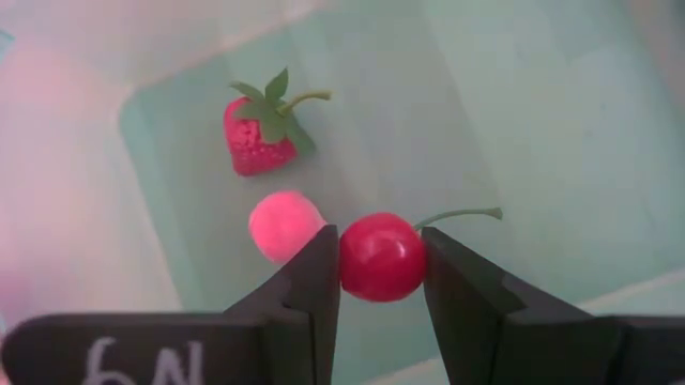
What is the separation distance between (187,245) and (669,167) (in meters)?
0.22

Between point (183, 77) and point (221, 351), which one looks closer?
point (221, 351)

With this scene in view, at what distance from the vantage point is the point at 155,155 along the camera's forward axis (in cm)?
16.6

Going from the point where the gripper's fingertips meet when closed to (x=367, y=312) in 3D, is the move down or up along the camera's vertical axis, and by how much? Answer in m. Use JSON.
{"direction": "down", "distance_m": 0.036}

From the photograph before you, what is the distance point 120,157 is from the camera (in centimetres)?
16.7

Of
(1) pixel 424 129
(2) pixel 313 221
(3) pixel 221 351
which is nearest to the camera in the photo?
(3) pixel 221 351

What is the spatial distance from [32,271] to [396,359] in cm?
17.9

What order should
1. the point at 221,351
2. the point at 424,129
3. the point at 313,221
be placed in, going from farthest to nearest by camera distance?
the point at 424,129
the point at 313,221
the point at 221,351

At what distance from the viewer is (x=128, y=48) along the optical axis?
0.17m

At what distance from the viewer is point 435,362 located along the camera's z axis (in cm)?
15.2

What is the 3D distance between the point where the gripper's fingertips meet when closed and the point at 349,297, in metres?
0.06

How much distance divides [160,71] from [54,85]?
0.178ft

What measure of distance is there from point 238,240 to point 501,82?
14.1 cm

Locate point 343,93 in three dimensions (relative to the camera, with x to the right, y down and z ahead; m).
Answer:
(0.000, -0.046, 0.161)

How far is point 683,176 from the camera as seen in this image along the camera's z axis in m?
0.15

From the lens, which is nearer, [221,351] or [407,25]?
[221,351]

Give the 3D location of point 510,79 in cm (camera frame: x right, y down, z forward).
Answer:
(7.6, -5.1, 15.7)

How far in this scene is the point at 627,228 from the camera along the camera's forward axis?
0.15 metres

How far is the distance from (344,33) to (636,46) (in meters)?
0.13

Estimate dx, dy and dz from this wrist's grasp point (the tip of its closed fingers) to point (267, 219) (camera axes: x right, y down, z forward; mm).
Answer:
(-40, -8, 25)

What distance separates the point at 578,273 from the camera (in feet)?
0.49

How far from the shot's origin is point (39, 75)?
17.0 cm

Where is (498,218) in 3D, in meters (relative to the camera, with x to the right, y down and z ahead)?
(0.070, 0.012, 0.154)

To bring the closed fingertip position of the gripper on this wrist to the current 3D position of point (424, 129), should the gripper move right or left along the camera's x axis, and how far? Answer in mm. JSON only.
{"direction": "right", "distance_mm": 27}

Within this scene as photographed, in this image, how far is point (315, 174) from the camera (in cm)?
16.1

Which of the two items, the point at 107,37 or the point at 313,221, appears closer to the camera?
the point at 313,221

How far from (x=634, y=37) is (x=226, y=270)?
213 mm
